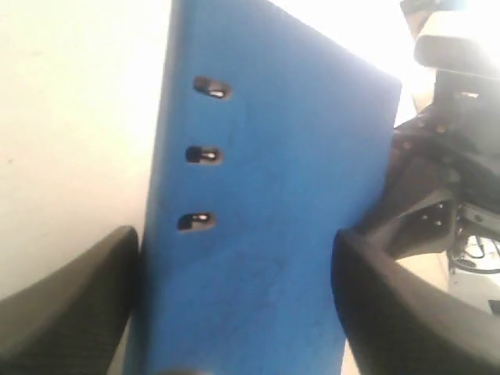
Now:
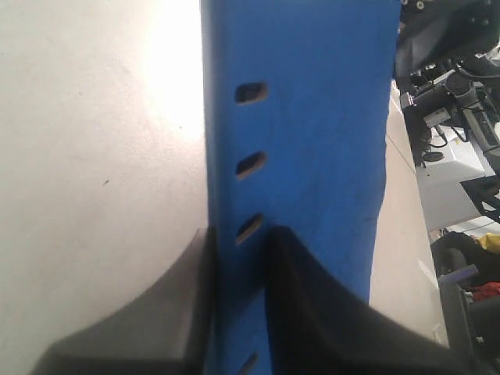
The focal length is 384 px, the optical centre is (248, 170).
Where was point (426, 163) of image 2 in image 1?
[456, 270]
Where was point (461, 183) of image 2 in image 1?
[489, 301]
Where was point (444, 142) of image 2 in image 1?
[481, 254]
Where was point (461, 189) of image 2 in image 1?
[487, 307]
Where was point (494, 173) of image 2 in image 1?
out of view
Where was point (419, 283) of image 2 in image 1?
out of view
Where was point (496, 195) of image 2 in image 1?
out of view
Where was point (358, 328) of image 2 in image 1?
on the gripper
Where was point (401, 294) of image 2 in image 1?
out of view
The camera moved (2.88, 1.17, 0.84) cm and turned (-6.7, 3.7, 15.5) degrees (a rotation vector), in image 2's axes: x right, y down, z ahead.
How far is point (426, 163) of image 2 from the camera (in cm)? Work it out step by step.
Match in image 1: (456, 270)
Lens distortion: small
Corrected for the turn = (456, 270) rotated by (6.7, -3.7, -15.5) degrees = (435, 169)
Disparity in x = 435 - 426 = 9 px, too small to triangulate
Estimated depth: about 112.2 cm
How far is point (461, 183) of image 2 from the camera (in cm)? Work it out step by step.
Match in image 1: (489, 301)
Lens distortion: small
Corrected for the turn = (489, 301) rotated by (6.7, -3.7, -15.5) degrees = (470, 188)
Disparity in x = 470 - 461 = 9 px, too small to triangulate
Estimated depth: about 107.7 cm
